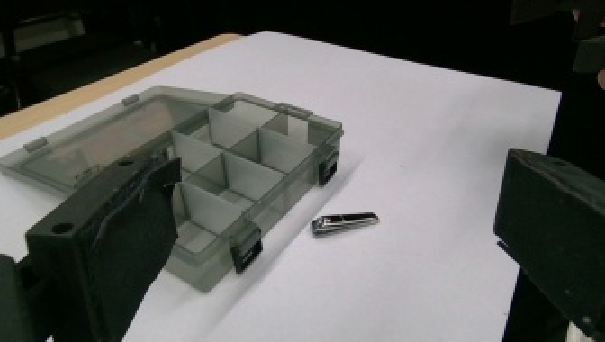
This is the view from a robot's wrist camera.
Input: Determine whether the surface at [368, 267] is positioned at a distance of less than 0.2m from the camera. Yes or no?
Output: No
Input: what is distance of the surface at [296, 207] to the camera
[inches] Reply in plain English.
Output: The surface at [296, 207] appears at a camera distance of 13.4in.
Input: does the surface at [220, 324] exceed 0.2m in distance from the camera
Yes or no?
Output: Yes
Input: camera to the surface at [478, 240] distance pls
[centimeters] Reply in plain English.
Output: The surface at [478, 240] sits 31.0cm from the camera.
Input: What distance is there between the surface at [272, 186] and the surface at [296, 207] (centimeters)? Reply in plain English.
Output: The direct distance between the surface at [272, 186] and the surface at [296, 207] works out to 3.2cm.
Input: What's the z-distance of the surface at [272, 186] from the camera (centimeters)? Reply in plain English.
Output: The estimated depth of the surface at [272, 186] from the camera is 32.1cm.
